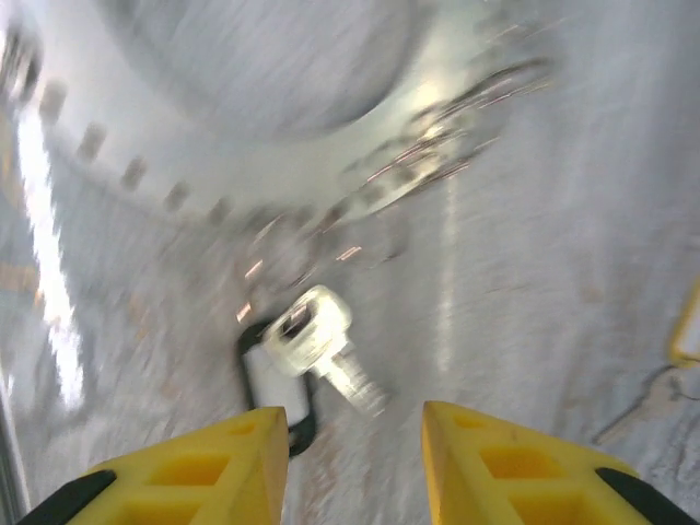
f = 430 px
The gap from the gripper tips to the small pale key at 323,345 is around 4.6 centimeters.
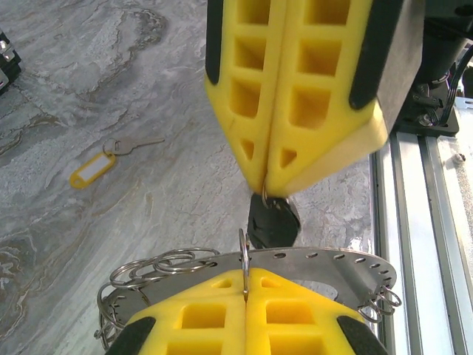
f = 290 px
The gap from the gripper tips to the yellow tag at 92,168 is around 24.3 centimeters.
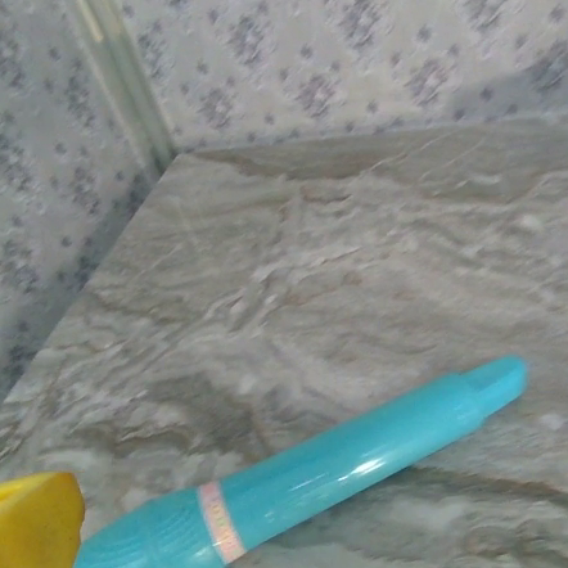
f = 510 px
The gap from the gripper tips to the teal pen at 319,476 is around 14.5 centimeters.
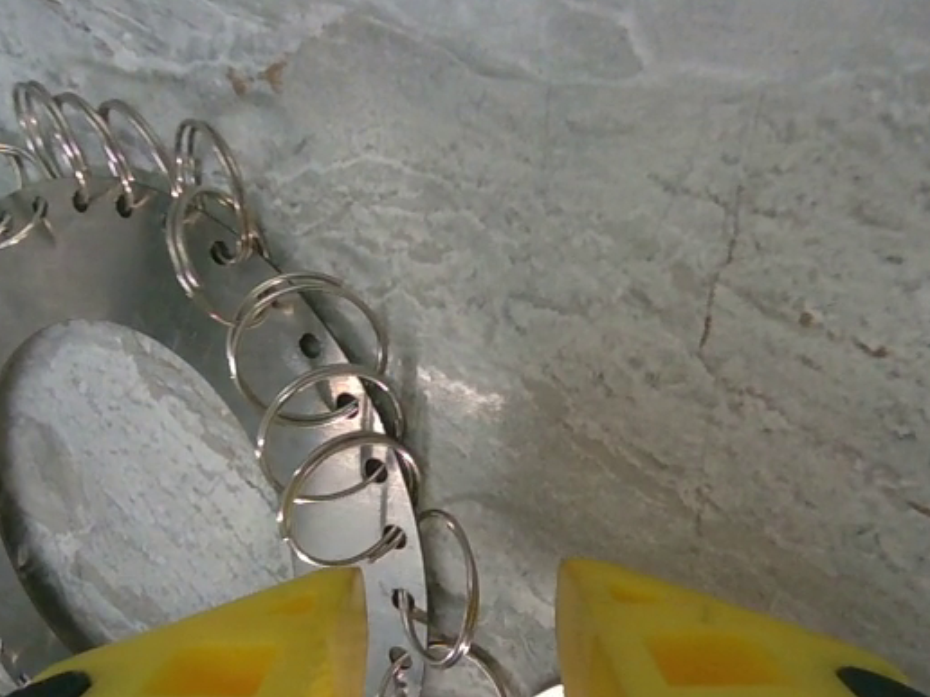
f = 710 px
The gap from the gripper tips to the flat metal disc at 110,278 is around 9.0 centimeters.
